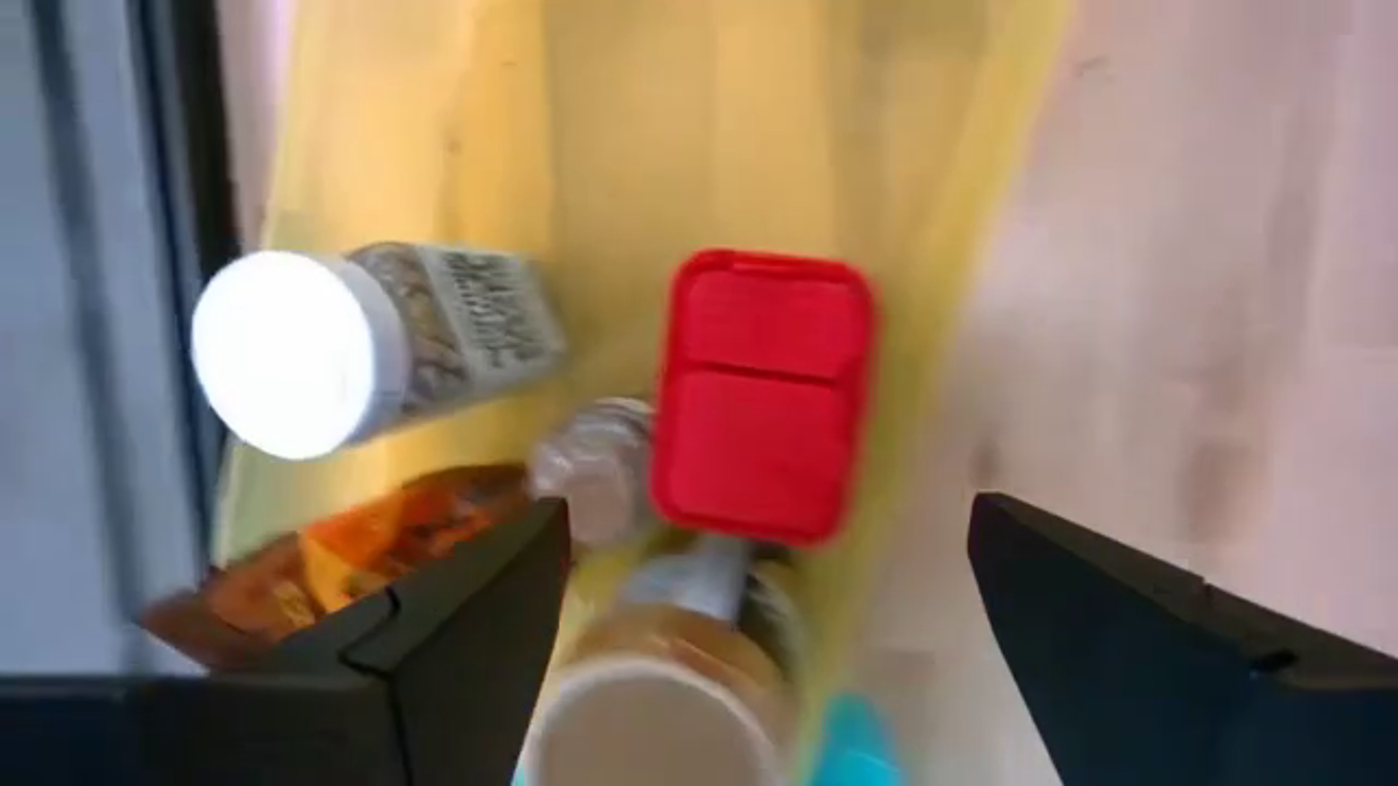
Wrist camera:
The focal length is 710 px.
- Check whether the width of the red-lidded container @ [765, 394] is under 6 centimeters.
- Yes.
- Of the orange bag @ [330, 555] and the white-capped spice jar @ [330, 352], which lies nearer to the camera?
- The white-capped spice jar.
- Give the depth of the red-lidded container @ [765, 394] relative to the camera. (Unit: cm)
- 16 centimeters.
